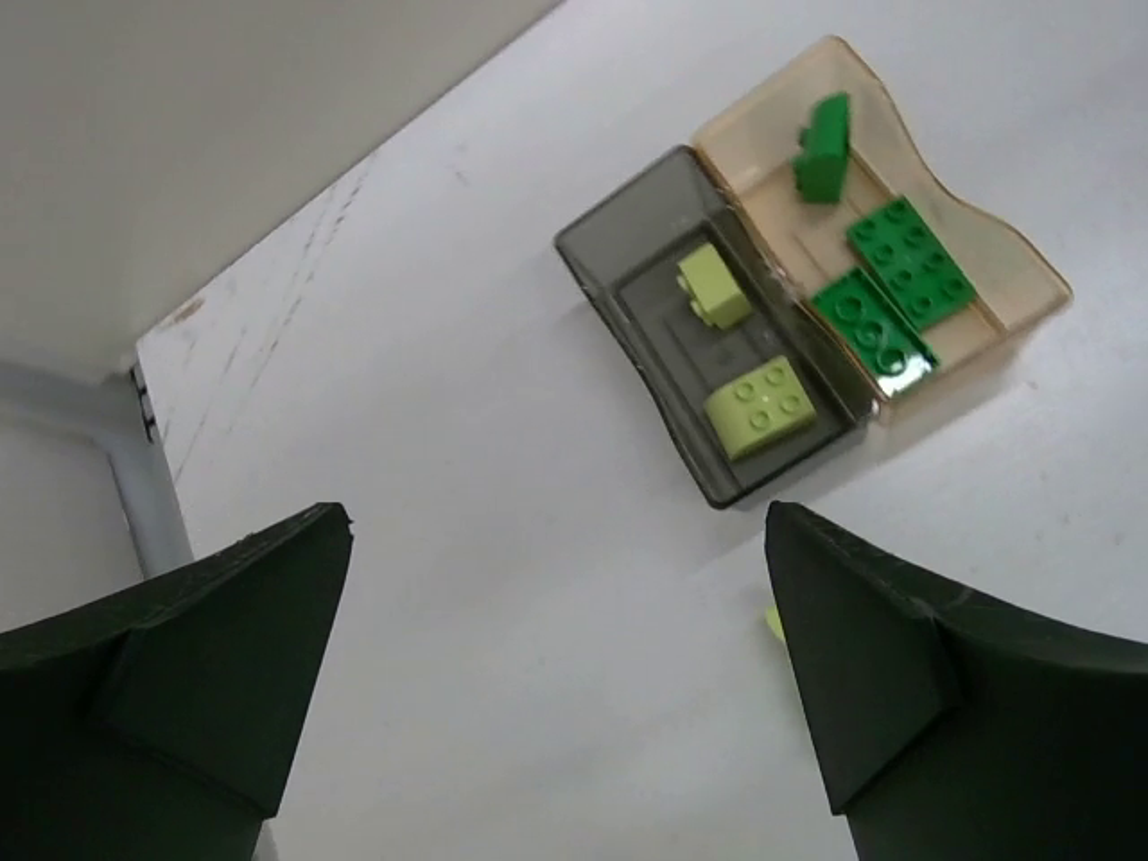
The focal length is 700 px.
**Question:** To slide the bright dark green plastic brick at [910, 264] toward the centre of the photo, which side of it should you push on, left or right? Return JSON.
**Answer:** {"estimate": "right"}

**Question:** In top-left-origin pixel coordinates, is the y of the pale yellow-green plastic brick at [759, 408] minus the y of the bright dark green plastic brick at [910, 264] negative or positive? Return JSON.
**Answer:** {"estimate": "positive"}

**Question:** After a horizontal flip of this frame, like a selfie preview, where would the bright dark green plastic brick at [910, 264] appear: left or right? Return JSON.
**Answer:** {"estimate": "left"}

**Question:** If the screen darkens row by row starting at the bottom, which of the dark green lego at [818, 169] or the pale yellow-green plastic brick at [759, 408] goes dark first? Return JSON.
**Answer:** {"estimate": "the pale yellow-green plastic brick"}

